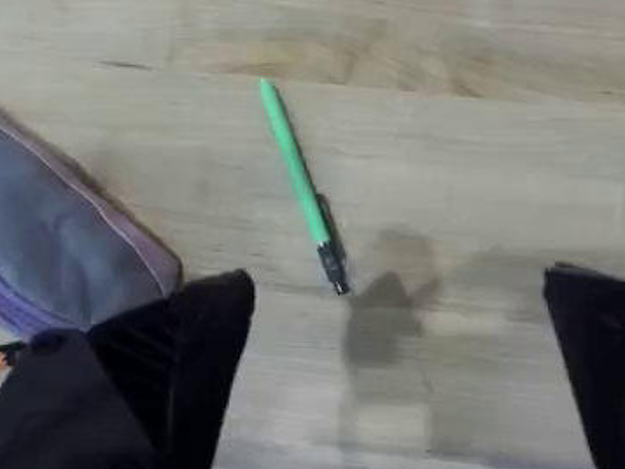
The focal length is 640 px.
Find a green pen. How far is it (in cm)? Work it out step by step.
Pixel: (300, 186)
Edges: (263, 78), (346, 292)
Size in the image = √((346 - 263)² + (292 - 78)²) = 230 px
Real size ≈ 14.7 cm
Depth = focal length × real size / size in the image = 640 × 14.7 / 230 = 40.9 cm
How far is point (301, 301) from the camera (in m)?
0.401
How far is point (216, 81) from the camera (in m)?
0.417
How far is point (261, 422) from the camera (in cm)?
39.6
